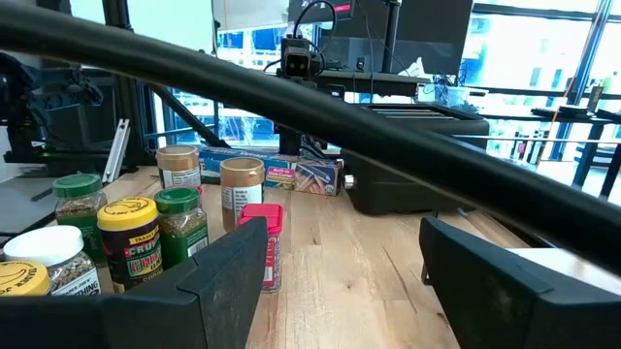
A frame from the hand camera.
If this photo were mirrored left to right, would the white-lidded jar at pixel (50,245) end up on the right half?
Yes

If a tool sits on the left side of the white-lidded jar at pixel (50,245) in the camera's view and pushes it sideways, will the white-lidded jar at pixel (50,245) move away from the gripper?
No

